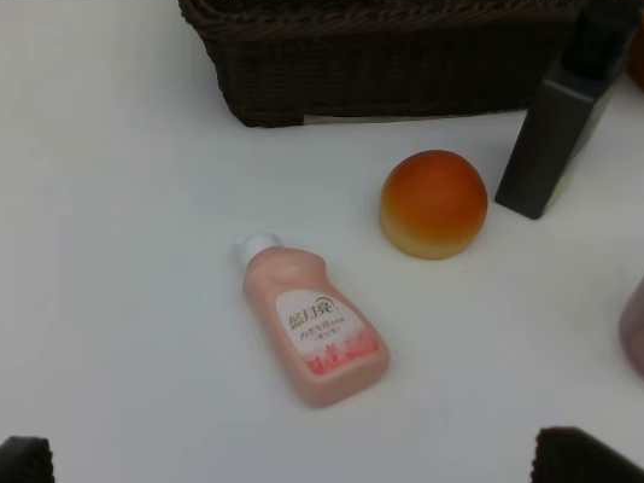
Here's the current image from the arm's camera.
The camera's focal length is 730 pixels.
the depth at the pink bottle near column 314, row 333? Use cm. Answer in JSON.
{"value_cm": 40.8}
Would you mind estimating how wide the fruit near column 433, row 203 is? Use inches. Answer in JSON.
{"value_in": 2.6}
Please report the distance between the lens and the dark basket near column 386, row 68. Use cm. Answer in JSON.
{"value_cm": 51.0}
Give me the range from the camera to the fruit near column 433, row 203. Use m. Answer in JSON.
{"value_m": 0.448}
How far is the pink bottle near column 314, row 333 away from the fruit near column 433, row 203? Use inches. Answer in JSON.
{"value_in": 4.5}
